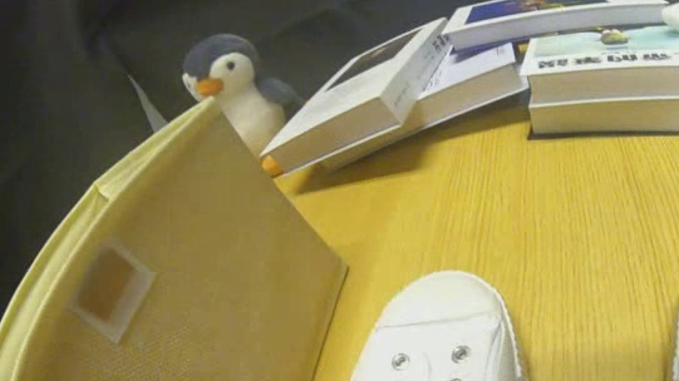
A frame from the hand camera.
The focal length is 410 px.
Q: Looking at this photo, what's the depth of the spot at 462,19?
A: Around 0.453 metres
Q: Does the camera see the wooden table seen at 598,212 at a greater distance than the spot at 483,166?
A: No
Q: Relative to the camera, is the spot at 427,82 nearer than the spot at 649,184?
A: No
